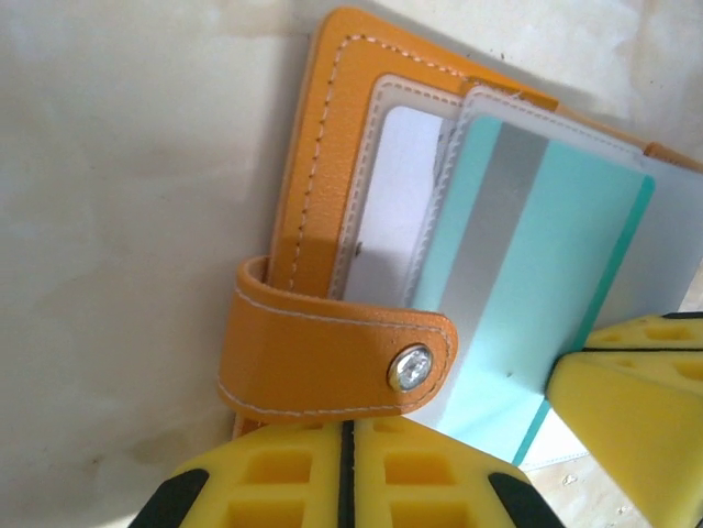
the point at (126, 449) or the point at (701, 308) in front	The point at (126, 449).
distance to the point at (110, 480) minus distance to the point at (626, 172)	-2.4 centimetres.
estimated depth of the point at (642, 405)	9.3 centimetres.
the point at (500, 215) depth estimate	8.9 centimetres.
